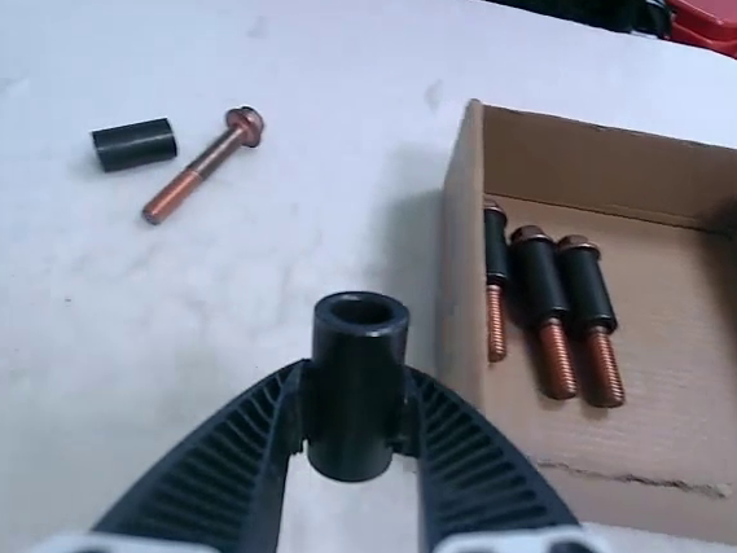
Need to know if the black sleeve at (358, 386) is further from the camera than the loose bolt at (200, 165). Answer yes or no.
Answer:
no
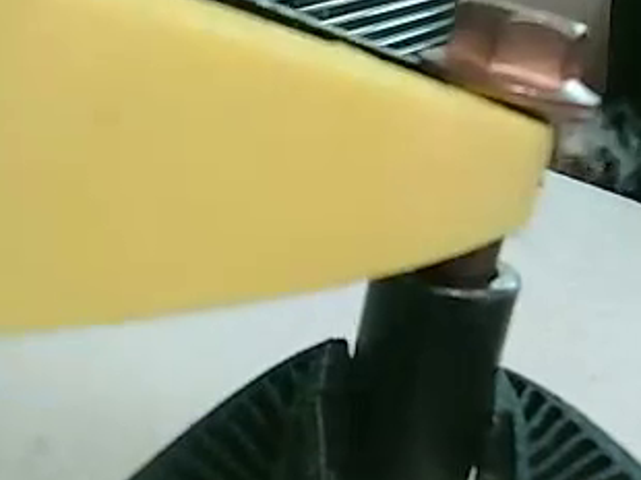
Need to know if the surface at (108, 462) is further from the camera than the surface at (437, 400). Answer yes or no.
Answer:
yes
